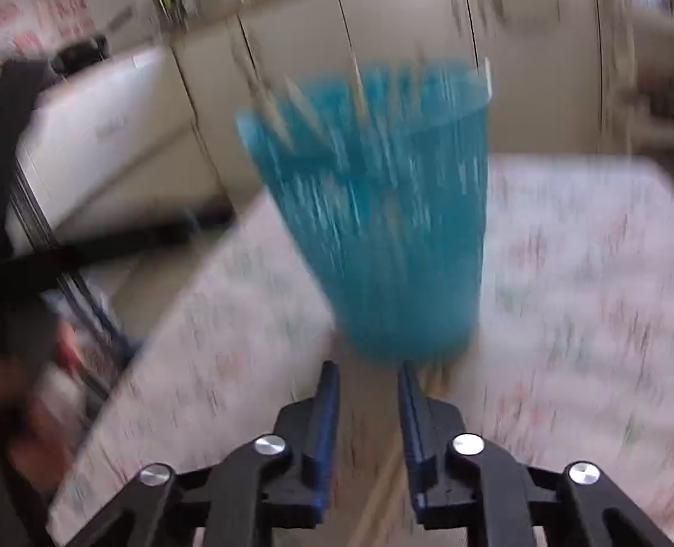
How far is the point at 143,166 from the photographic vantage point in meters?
1.19

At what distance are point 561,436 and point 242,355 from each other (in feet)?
0.73

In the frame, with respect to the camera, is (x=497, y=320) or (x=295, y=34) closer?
(x=497, y=320)

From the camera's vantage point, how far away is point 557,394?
182 mm

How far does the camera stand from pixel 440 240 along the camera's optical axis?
15.6cm

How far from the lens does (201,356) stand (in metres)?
0.28

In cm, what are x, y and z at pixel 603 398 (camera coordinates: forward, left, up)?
(16.8, -15.1, -7.1)

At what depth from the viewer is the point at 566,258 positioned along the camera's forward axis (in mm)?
260

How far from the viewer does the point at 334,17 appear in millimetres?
933

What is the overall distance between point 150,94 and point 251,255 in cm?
114.6

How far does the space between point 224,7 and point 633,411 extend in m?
1.87

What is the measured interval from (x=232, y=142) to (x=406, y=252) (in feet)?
4.57

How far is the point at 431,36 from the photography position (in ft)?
2.88

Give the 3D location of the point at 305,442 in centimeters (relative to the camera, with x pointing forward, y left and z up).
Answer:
(8.5, 0.8, -4.1)

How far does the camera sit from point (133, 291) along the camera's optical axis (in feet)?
4.02

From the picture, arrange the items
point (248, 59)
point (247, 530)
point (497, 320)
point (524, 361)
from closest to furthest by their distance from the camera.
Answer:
point (247, 530) → point (524, 361) → point (497, 320) → point (248, 59)

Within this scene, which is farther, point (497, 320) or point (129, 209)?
point (129, 209)
